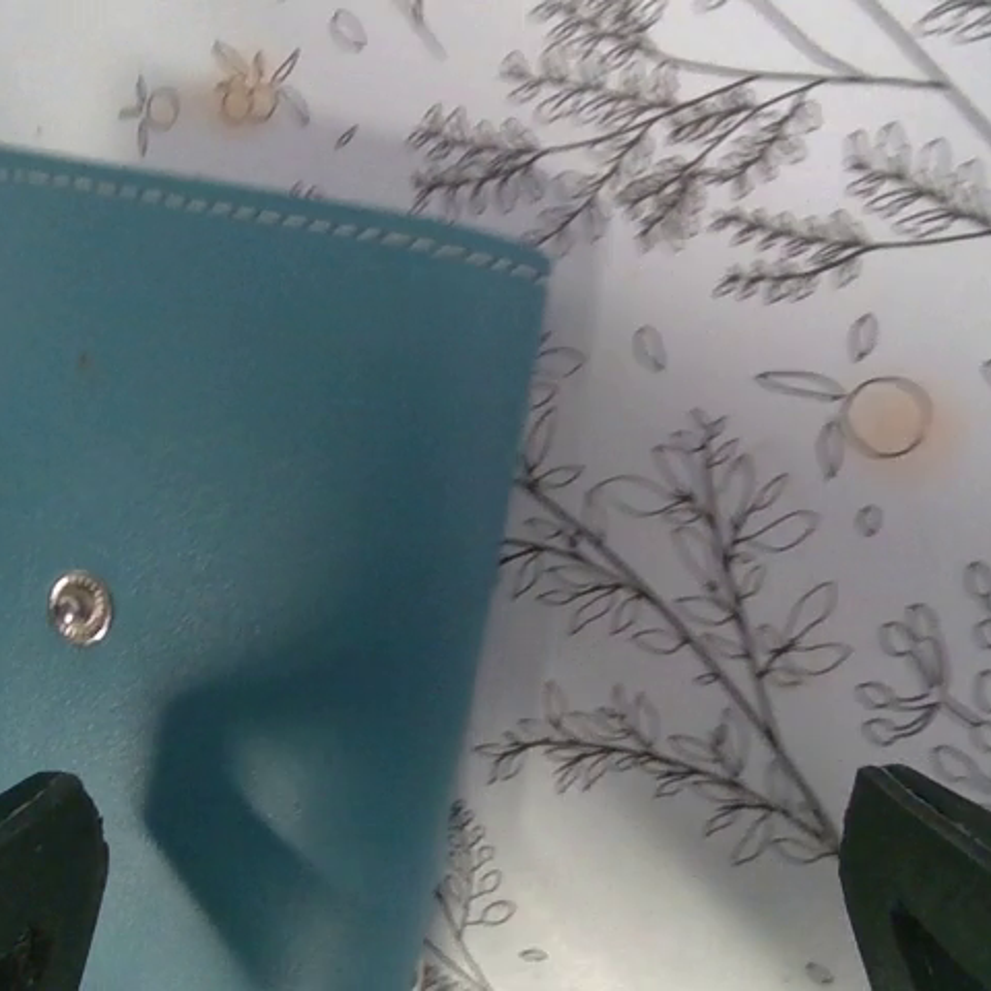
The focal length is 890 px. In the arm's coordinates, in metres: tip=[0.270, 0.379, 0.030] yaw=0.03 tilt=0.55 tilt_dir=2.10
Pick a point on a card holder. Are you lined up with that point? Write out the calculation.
Card holder: pixel (226, 413)
Spot straight below the gripper: (523, 773)
Gap right in the picture ≈ -0.029 m
Gap up in the picture ≈ 0.045 m
Picture right, in the arm's axes = (cos(yaw), sin(yaw)) = (cos(0.03), sin(0.03)) = (1.000, 0.030)
Picture up, in the arm's axes = (-sin(yaw), cos(yaw)) = (-0.030, 1.000)
Move = gap right * picture right + gap up * picture up = -0.029 * (1.000, 0.030) + 0.045 * (-0.030, 1.000) = (-0.030, 0.044) m
Goal = tip + move = (0.270, 0.379) + (-0.030, 0.044) = (0.240, 0.423) m
Distance to move = sqrt((-0.030)^2 + 0.044^2) = 0.053 m
Lined up (within 0.02 m)? 0.053 >= 0.02, so no
